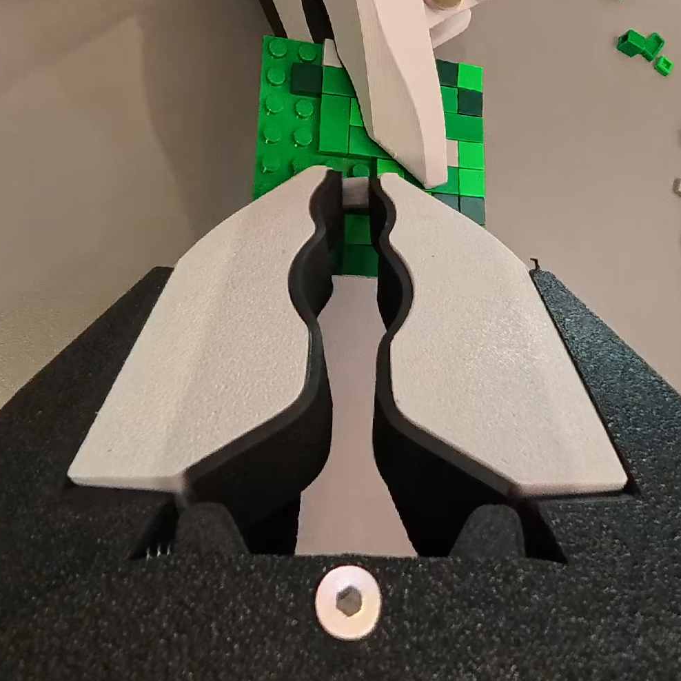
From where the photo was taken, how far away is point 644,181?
0.250m

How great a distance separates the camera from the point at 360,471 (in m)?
0.205

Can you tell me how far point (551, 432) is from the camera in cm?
7.2

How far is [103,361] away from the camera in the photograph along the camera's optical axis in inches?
3.16

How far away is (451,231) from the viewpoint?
10.2cm

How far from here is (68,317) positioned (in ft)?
0.584

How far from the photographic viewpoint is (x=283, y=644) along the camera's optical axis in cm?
5.4

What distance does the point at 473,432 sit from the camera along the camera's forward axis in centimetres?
7.2

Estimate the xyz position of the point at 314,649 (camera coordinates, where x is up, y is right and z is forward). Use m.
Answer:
(-0.024, -0.002, 0.054)

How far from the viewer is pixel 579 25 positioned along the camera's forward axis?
24.5 cm

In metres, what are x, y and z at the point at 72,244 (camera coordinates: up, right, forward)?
(0.034, -0.087, 0.178)

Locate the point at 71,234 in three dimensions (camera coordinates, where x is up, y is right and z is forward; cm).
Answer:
(3.7, -8.7, 17.8)
